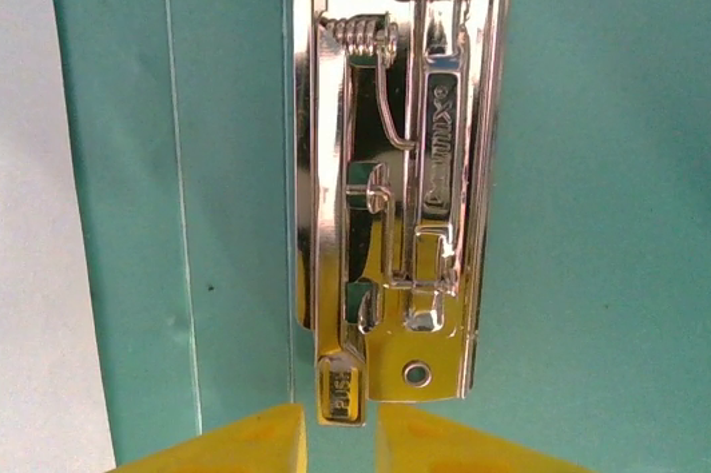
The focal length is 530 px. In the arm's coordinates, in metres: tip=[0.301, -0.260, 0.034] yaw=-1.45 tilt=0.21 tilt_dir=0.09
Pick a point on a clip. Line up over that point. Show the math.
Clip: at (404, 182)
Going straight down, the gripper lands at: (339, 423)
Gap right in the picture: about 0.011 m
Gap up in the picture: about 0.044 m
Picture right, in the arm's axes = (cos(yaw), sin(yaw)) = (cos(-1.45), sin(-1.45)) = (0.121, -0.993)
Picture up, in the arm's axes = (-sin(yaw), cos(yaw)) = (0.993, 0.121)
Move = gap right * picture right + gap up * picture up = 0.011 * (0.121, -0.993) + 0.044 * (0.993, 0.121) = (0.045, -0.006) m
Goal = tip + move = (0.301, -0.260) + (0.045, -0.006) = (0.346, -0.266) m
Length of the move = sqrt(0.045^2 + (-0.006)^2) = 0.045 m
Lined up before moving (within 0.02 m)? 0.045 >= 0.02, so no
